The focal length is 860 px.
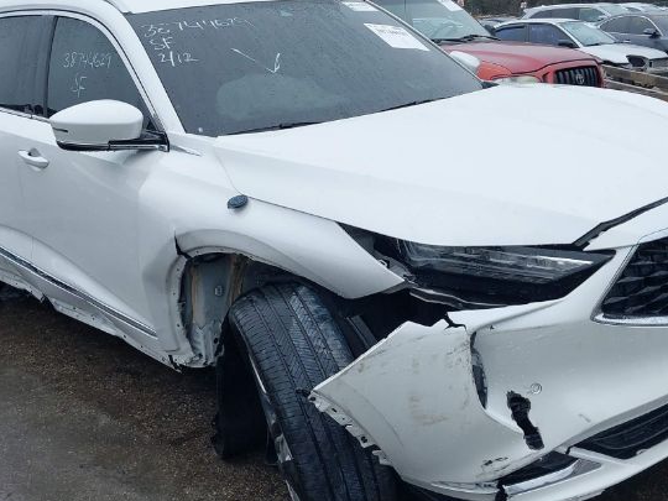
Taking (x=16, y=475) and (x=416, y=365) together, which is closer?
(x=416, y=365)

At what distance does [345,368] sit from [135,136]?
125 cm

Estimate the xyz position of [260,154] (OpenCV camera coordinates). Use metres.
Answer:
(-0.24, -0.31, 2.78)

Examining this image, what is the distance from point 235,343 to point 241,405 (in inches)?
13.9

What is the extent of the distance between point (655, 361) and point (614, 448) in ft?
0.87

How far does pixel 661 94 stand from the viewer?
8857 mm

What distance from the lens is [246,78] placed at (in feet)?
10.9

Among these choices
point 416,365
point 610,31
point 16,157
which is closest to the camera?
point 416,365

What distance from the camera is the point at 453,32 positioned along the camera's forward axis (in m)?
9.39

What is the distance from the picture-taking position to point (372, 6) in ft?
14.1

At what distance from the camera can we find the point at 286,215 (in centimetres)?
258

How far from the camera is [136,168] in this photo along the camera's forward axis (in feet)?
10.3

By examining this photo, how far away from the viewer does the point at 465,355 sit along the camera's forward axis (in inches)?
85.2

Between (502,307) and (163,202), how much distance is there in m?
1.31

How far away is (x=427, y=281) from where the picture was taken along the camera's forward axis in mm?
2326

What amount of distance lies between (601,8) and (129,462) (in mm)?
22480

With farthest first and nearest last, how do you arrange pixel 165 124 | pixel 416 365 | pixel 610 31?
pixel 610 31, pixel 165 124, pixel 416 365

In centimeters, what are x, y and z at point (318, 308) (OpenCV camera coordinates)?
(-5, 17, 257)

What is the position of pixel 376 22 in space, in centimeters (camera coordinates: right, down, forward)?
(20, -108, 405)

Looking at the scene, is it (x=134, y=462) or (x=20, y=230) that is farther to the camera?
(x=20, y=230)

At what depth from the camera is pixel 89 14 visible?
3.65 meters

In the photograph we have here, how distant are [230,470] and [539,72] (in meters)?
5.25

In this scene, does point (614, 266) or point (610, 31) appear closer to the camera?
point (614, 266)
